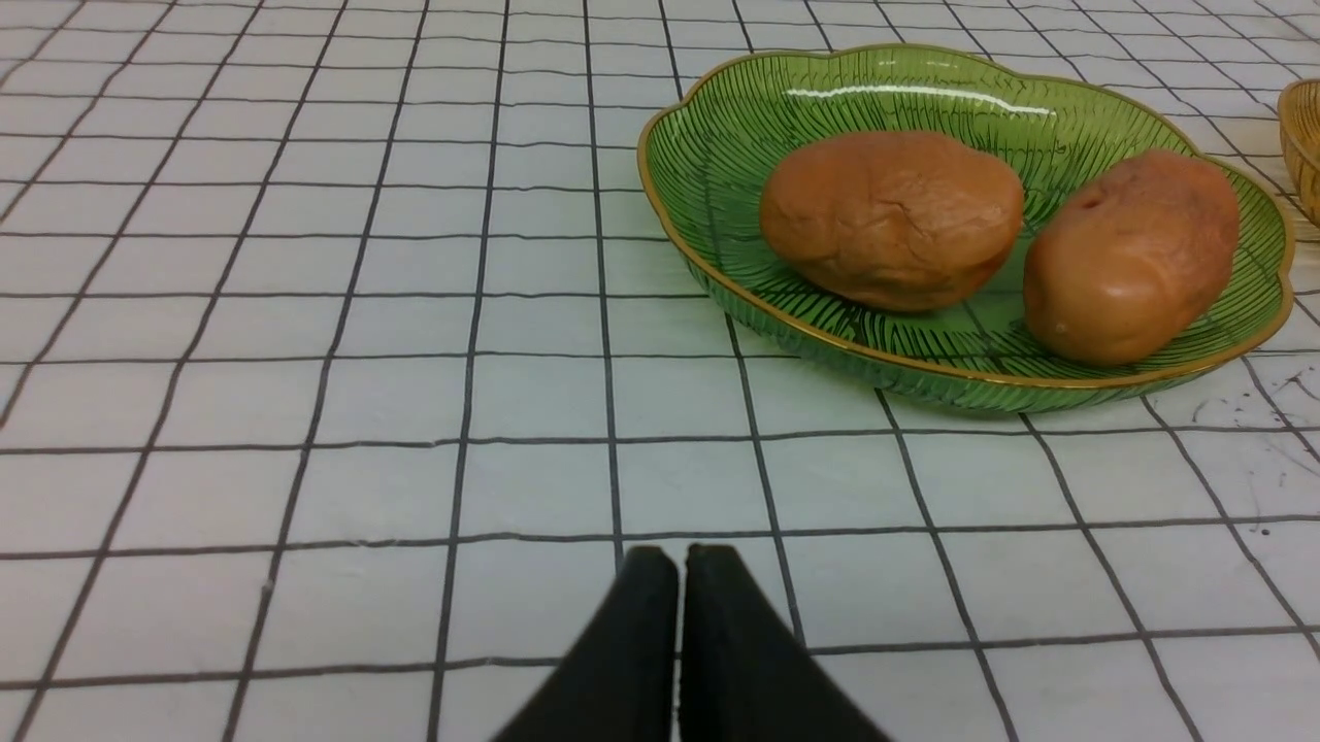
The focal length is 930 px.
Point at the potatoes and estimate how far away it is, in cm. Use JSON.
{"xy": [893, 216], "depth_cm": 31.8}
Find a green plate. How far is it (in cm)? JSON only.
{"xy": [713, 156], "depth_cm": 42.3}
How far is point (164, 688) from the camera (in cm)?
23.2
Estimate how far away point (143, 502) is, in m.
0.275
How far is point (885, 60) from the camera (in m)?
0.445
